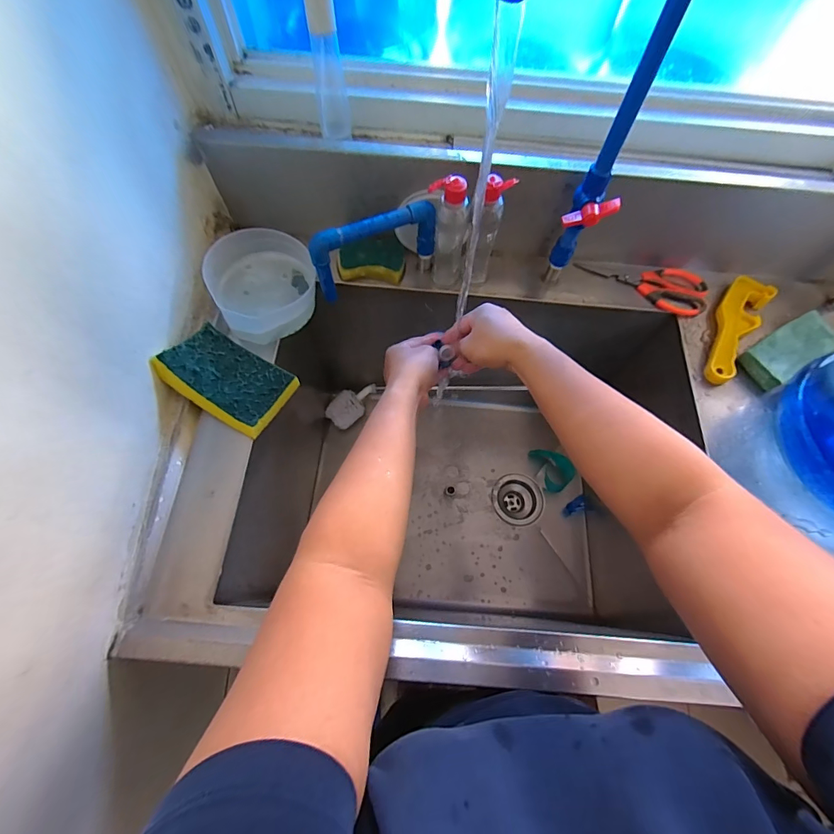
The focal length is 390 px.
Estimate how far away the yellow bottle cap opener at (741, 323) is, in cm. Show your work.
Endpoints: (757, 280), (705, 381)
Real size ≈ 16.9 cm
Size in pixels = √((757 − 705)² + (381 − 280)²) = 114 px
Distance = focal length × real size ÷ size in pixels = 390 × 16.9 ÷ 114 = 57.8 cm
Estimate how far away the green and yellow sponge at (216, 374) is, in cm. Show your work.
Endpoints: (164, 350), (275, 417)
Real size ≈ 16.6 cm
Size in pixels = √((275 − 164)² + (417 − 350)²) = 130 px
Distance = focal length × real size ÷ size in pixels = 390 × 16.6 ÷ 130 = 49.8 cm
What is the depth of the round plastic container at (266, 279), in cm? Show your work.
Endpoints: (260, 228), (260, 344)
Real size ≈ 16.5 cm
Size in pixels = 344 − 228 = 116 px
Distance = focal length × real size ÷ size in pixels = 390 × 16.5 ÷ 116 = 55.5 cm
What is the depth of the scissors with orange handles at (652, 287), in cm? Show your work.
Endpoints: (574, 263), (705, 307)
Real size ≈ 22.2 cm
Size in pixels = √((705 − 574)² + (307 − 263)²) = 138 px
Distance = focal length × real size ÷ size in pixels = 390 × 22.2 ÷ 138 = 62.7 cm
